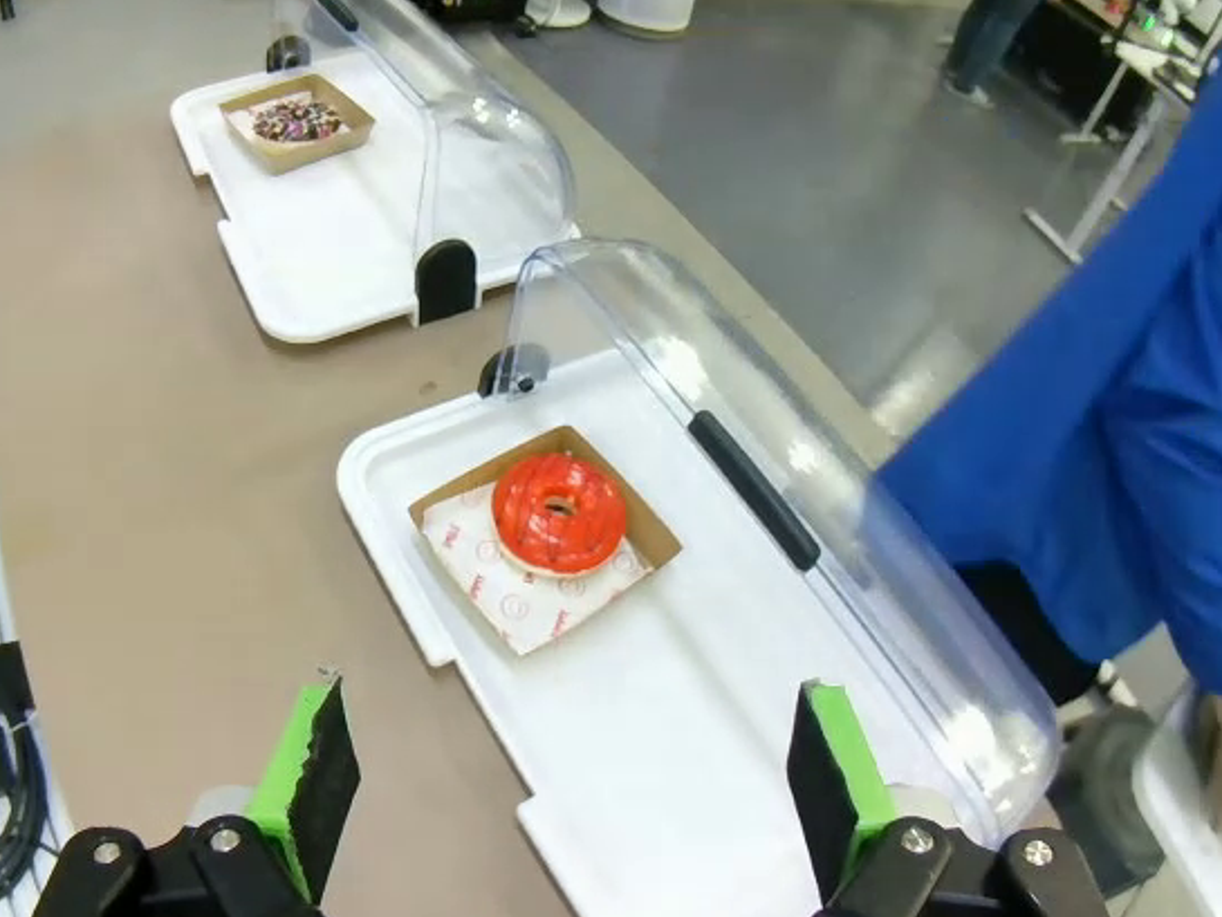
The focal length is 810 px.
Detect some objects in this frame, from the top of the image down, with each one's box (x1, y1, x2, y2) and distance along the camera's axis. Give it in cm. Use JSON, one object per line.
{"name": "white serving tray", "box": [170, 49, 529, 343], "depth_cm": 69.8}
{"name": "brown cardboard tray", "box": [220, 74, 374, 175], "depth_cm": 74.8}
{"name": "sprinkled chocolate donut", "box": [253, 94, 345, 143], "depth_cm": 77.5}
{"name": "clear plastic dome lid", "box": [496, 242, 1058, 843], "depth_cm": 34.8}
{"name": "brown cardboard tray", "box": [408, 426, 682, 572], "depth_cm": 55.4}
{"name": "red frosted donut", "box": [493, 453, 626, 576], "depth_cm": 54.6}

